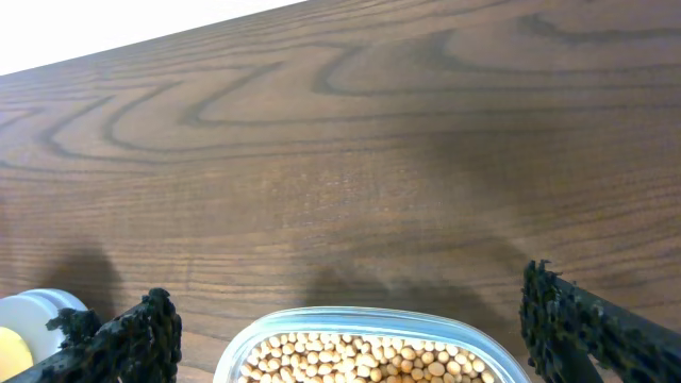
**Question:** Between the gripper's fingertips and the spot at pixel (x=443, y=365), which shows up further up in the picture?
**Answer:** the gripper's fingertips

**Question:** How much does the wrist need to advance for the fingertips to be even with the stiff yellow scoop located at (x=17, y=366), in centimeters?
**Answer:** 10.0 centimeters

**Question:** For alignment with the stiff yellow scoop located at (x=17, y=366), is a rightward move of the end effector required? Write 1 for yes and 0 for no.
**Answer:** 0

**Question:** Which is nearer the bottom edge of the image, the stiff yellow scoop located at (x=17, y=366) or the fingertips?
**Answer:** the stiff yellow scoop located at (x=17, y=366)

